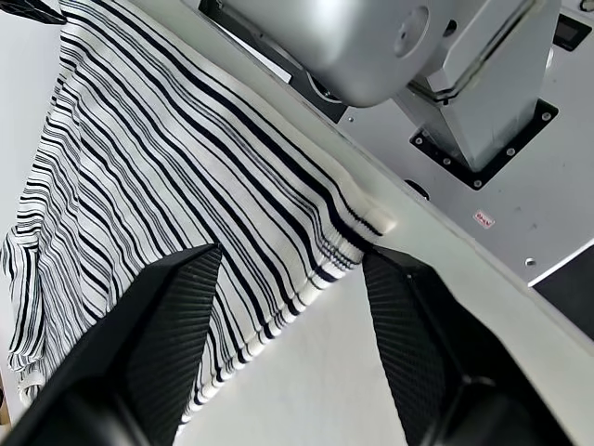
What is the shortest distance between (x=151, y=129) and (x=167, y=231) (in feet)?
0.24

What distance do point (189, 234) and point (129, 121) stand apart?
116mm

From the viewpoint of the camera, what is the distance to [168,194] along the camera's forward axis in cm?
18.4

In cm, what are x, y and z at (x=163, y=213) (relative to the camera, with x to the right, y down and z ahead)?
(-8.8, -1.6, 18.3)

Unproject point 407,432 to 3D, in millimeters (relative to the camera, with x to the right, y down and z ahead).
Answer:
(27, 48, 69)

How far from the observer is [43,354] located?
0.32 metres

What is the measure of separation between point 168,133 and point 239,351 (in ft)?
0.46

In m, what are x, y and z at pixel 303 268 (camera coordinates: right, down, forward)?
(0.002, 0.012, 0.113)

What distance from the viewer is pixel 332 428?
12.0cm

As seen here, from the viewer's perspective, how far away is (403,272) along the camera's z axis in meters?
0.07

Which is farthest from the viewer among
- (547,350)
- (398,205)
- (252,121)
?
(252,121)

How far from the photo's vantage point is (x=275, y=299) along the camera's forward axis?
12.6cm

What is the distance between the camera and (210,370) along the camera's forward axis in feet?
0.52

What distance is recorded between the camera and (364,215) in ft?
0.33

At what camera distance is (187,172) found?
0.524ft

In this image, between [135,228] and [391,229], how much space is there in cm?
17.2

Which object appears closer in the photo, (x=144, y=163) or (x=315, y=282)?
(x=315, y=282)

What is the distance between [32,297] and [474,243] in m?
0.45

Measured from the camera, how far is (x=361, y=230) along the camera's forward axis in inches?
3.97

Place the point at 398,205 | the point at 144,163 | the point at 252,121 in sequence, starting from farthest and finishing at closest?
the point at 144,163
the point at 252,121
the point at 398,205

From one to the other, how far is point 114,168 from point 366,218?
0.21 metres

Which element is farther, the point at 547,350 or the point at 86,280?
the point at 86,280

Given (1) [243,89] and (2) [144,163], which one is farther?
(2) [144,163]
